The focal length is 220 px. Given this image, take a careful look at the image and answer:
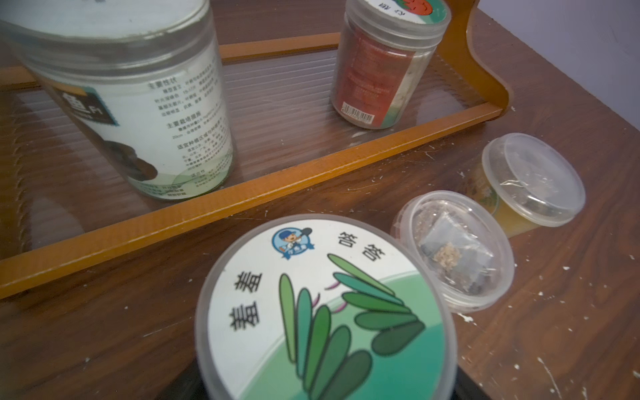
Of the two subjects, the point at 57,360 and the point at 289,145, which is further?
the point at 289,145

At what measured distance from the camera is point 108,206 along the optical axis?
16.8 centimetres

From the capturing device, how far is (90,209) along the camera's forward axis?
165 mm

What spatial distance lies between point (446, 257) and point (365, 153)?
0.368ft

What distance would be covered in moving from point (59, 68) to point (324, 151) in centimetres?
17.5

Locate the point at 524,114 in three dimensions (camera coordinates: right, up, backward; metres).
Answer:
(0.303, 0.135, -0.331)

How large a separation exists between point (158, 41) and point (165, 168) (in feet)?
0.22

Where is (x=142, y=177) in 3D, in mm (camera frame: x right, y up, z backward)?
(-114, 21, -144)

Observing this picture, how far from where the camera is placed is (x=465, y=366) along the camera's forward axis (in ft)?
0.54

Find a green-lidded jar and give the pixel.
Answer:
[325, 311]

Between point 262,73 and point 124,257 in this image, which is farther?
point 262,73

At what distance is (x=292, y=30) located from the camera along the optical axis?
315 millimetres

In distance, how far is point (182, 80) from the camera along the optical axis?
0.352 ft

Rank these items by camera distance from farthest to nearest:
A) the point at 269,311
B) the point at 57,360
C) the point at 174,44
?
the point at 57,360 → the point at 174,44 → the point at 269,311

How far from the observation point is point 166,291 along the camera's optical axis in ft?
0.49

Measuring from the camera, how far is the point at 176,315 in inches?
5.74

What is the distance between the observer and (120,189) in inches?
6.88

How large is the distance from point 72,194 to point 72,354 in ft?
0.35
